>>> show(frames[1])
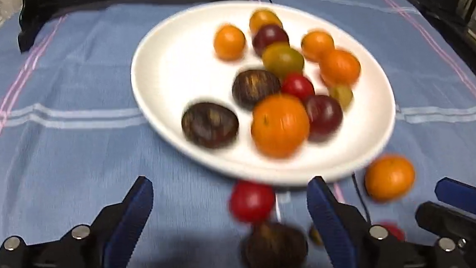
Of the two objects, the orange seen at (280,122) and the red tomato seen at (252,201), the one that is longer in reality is the orange.
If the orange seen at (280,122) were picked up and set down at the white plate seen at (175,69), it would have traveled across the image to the left.
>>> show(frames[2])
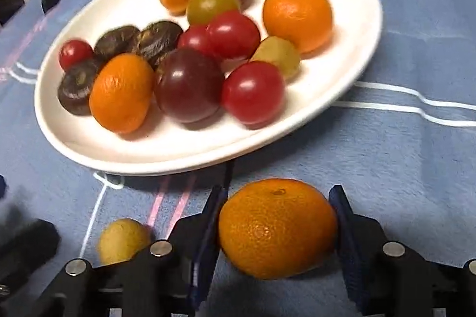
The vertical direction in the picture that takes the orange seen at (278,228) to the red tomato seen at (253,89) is up.
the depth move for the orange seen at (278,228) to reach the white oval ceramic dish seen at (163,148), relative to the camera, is farther
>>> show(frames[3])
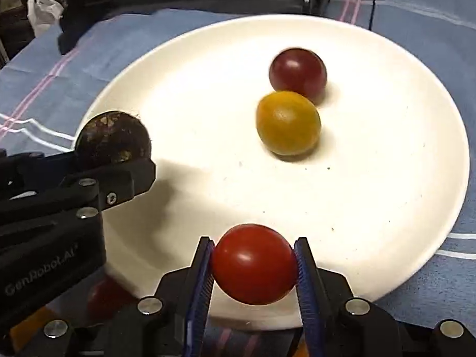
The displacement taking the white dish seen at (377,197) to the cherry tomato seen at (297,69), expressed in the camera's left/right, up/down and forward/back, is 4 cm left, 8 cm up and 3 cm forward.
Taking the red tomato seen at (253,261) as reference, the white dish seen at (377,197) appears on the right side in the photo.
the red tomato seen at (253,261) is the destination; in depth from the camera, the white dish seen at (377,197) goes closer
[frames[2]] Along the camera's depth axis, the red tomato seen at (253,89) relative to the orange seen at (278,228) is farther.
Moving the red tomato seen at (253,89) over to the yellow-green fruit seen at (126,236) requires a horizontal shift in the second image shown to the left.
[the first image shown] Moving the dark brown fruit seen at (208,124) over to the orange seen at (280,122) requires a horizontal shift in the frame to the right.
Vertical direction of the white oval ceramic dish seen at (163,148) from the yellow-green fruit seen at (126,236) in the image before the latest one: up
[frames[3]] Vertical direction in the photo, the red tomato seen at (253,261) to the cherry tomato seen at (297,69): up.
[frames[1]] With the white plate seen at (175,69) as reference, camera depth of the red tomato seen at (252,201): closer.
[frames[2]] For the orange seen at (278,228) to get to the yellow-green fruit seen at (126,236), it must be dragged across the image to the left.
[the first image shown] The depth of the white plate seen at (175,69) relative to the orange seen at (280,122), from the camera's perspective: farther.
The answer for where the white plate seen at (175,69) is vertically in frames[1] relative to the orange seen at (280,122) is up.
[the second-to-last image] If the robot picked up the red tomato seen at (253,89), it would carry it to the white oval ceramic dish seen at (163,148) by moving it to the left in the frame.
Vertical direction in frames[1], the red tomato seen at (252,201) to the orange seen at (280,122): up.
